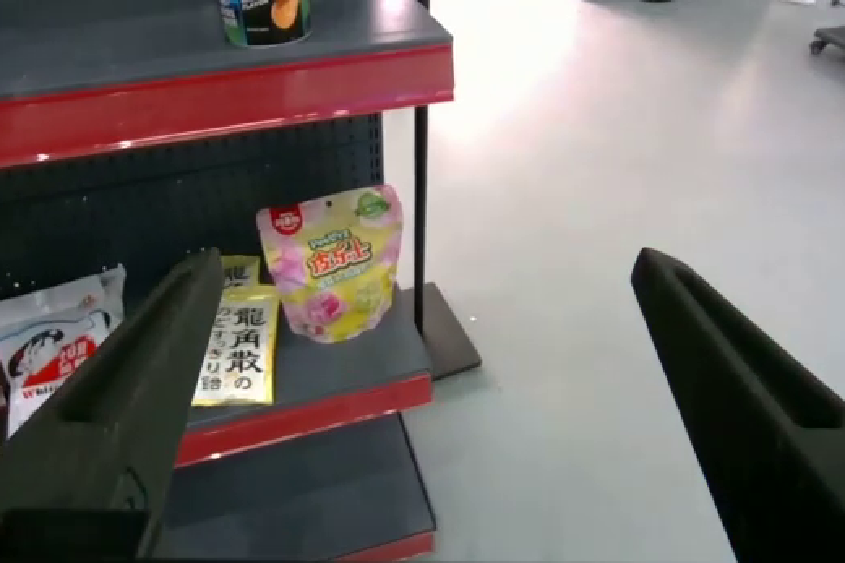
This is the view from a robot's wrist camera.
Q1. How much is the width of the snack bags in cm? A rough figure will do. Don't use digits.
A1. sixteen centimetres

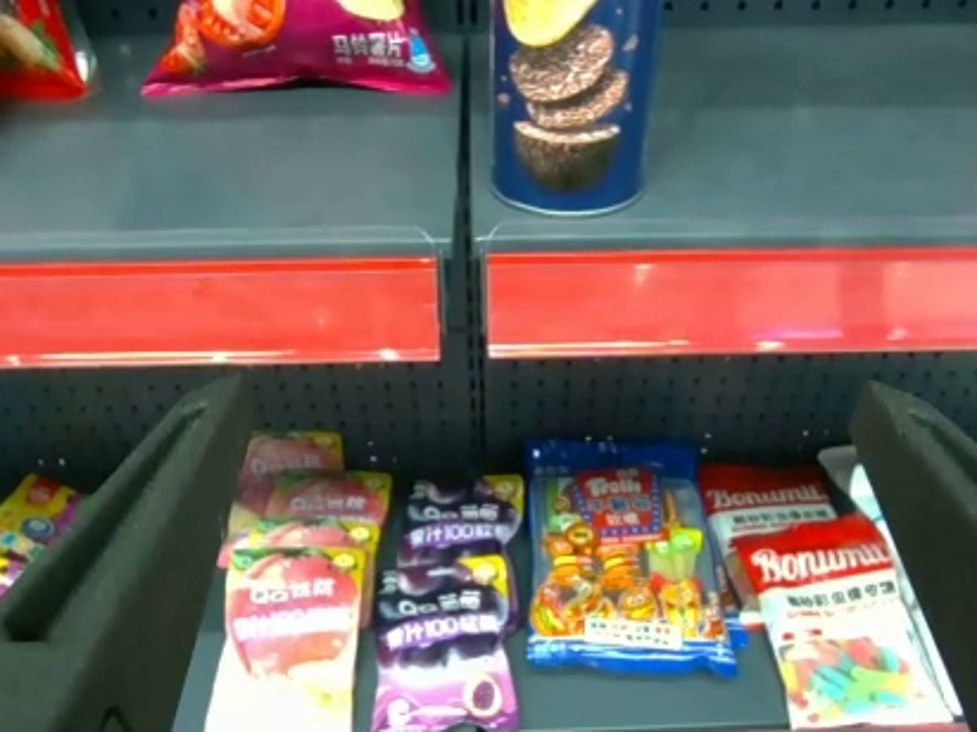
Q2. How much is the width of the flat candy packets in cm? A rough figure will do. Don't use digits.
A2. fifteen centimetres

